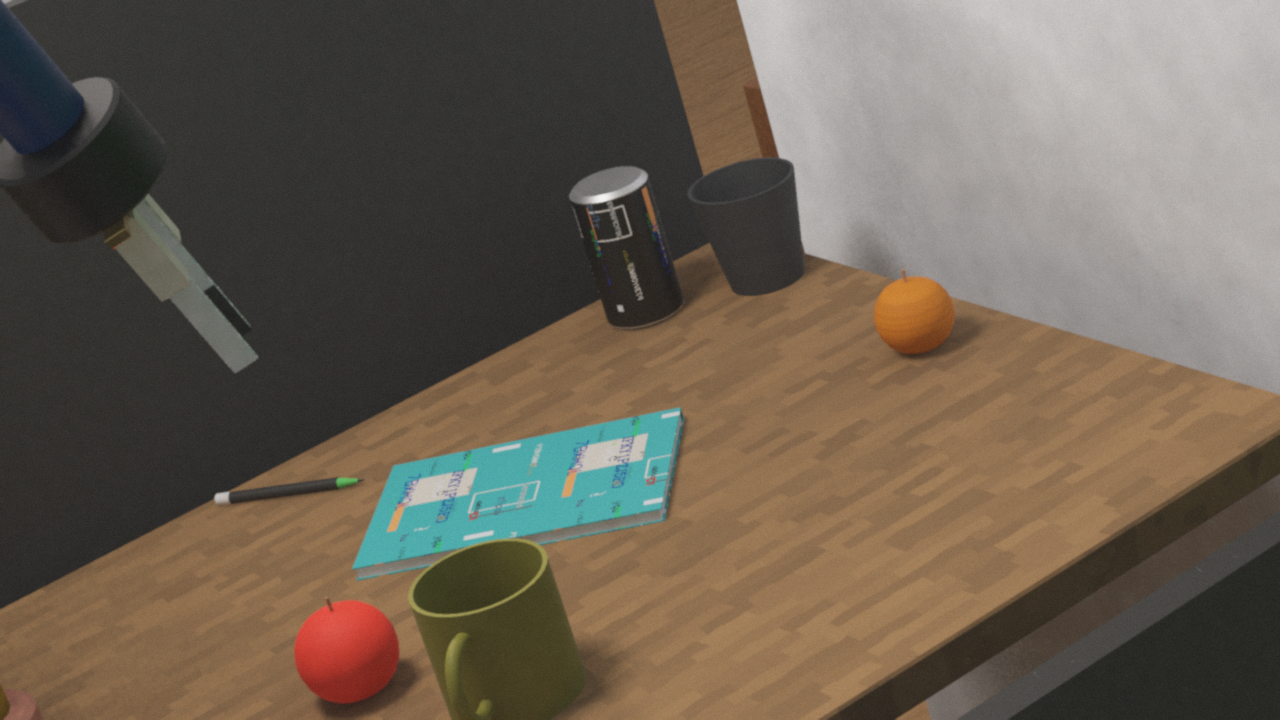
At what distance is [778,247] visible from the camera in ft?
6.73

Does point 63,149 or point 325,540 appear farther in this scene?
point 325,540

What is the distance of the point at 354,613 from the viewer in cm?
163.1

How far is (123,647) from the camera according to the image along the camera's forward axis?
1.81 m

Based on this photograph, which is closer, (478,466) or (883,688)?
(883,688)

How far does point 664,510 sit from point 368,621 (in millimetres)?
248

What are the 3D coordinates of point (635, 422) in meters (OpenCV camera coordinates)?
(-0.003, 0.047, 1.894)

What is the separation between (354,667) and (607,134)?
70.3 cm

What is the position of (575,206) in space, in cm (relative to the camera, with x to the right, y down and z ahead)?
(-5.2, -12.4, 204.5)

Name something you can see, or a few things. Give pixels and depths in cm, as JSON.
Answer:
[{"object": "pen", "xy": [284, 490], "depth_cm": 196.5}, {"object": "cup", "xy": [752, 223], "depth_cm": 203.5}]

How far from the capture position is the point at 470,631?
153.4 centimetres

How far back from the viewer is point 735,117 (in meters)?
5.04

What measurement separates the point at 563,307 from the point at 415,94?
0.24 m

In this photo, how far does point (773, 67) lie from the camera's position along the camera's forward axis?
7.164 ft

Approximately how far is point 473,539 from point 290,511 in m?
0.21

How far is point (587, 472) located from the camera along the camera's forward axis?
1839 millimetres

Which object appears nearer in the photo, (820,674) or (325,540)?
(820,674)

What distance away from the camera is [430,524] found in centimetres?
183.3
